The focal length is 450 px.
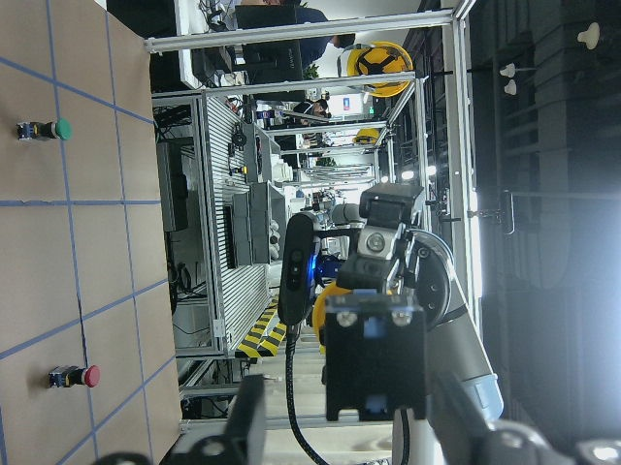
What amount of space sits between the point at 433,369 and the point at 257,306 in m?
2.448

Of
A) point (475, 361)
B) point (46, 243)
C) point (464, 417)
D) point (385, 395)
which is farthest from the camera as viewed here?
point (46, 243)

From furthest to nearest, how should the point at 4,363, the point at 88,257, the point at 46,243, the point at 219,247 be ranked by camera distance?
the point at 219,247, the point at 88,257, the point at 46,243, the point at 4,363

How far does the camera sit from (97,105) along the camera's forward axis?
40.94 inches

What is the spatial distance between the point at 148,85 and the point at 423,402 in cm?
137.4

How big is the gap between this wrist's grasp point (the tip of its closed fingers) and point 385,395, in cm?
3.0

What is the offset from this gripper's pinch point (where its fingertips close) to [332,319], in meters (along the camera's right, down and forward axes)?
(-0.004, -0.022, 0.027)

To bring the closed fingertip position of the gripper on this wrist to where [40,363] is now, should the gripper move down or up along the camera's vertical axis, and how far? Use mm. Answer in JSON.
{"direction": "down", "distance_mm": 171}

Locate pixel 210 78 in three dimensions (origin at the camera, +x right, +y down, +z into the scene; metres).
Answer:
(-0.493, -0.745, 2.153)

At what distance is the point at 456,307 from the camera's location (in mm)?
417

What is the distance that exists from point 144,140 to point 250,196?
3.352ft

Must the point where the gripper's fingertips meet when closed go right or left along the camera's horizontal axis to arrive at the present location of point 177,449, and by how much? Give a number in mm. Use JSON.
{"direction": "left", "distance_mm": 49}

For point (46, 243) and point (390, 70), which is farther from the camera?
point (390, 70)

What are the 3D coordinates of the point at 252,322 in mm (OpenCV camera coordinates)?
(-353, 515, 2632)

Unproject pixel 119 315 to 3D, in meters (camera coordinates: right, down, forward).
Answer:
(-0.464, 0.195, 1.081)

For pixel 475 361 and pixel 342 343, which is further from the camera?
pixel 475 361

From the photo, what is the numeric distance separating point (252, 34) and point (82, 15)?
46.4 cm

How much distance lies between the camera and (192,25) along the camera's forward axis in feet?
6.721

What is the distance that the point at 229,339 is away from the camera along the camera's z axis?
2088 millimetres

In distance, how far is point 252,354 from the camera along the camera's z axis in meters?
2.101

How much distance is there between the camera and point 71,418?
0.869 metres

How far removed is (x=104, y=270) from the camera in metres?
1.023

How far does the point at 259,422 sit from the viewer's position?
0.449ft

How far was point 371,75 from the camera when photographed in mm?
1900

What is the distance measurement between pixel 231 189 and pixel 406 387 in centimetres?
220.4

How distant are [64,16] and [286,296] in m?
0.909

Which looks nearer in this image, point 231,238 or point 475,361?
point 475,361
